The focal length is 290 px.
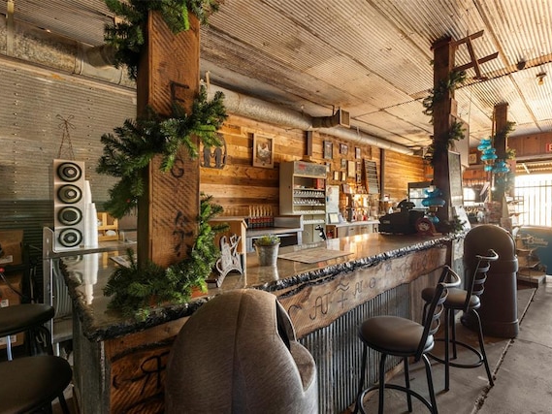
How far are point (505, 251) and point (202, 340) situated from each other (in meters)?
3.18

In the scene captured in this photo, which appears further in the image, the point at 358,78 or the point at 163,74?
the point at 358,78

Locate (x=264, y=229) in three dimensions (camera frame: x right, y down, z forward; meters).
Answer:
(-0.19, 0.38, 5.00)

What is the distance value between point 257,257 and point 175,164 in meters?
0.86

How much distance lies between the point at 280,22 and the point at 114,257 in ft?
8.53

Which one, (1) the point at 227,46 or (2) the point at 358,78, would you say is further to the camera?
(2) the point at 358,78

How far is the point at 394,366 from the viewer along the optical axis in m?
2.40

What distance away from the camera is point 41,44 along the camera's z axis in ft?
8.07

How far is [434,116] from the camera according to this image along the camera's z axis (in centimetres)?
328

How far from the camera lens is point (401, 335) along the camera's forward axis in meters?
1.54

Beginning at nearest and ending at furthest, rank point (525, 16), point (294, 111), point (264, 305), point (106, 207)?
point (264, 305)
point (106, 207)
point (525, 16)
point (294, 111)

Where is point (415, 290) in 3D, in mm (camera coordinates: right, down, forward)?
(1271, 758, 2594)

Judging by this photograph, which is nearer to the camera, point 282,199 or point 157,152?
point 157,152

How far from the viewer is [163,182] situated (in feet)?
3.56

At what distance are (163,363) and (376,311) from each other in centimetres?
165

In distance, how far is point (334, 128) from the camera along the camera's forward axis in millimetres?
5781

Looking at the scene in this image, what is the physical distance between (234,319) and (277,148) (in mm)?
4975

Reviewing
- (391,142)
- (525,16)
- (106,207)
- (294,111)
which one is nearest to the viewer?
(106,207)

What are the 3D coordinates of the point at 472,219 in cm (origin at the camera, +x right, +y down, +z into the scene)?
(279, 18, 401)

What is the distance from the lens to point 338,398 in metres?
1.89

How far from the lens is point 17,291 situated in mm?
2737

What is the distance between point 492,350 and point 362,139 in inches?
186

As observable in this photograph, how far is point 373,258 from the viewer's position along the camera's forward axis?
192 cm
